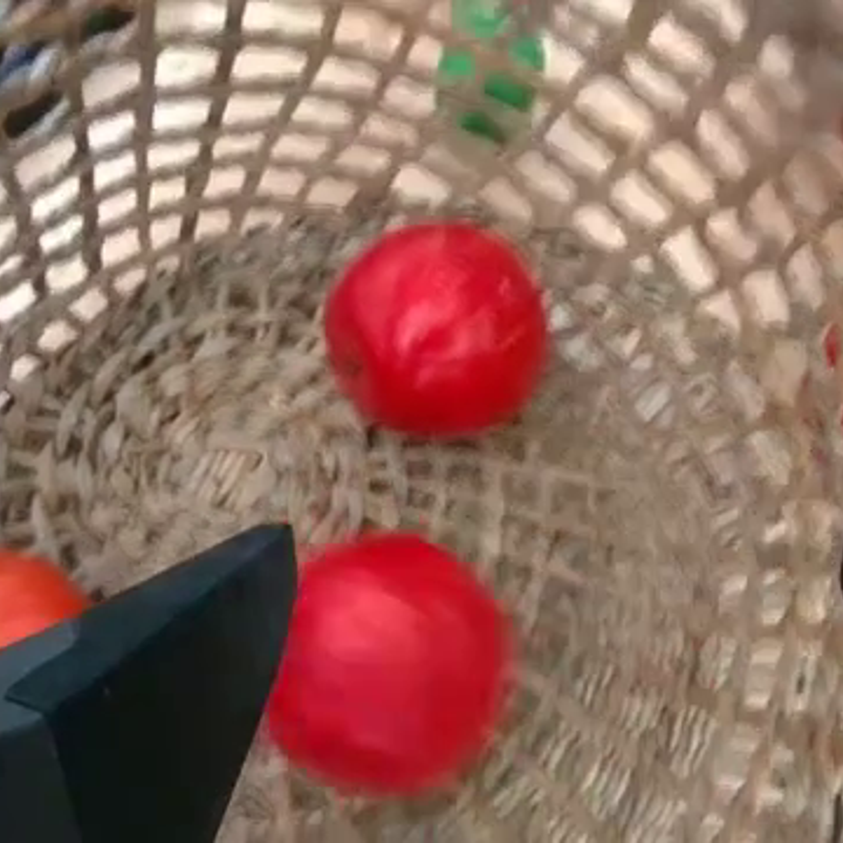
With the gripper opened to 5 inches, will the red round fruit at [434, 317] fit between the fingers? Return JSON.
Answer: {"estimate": true}
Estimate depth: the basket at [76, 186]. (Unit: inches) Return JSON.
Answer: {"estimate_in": 10.9}
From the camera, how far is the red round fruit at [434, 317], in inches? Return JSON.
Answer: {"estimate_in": 9.9}
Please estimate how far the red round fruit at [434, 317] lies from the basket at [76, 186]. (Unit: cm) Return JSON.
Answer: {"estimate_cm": 14.7}
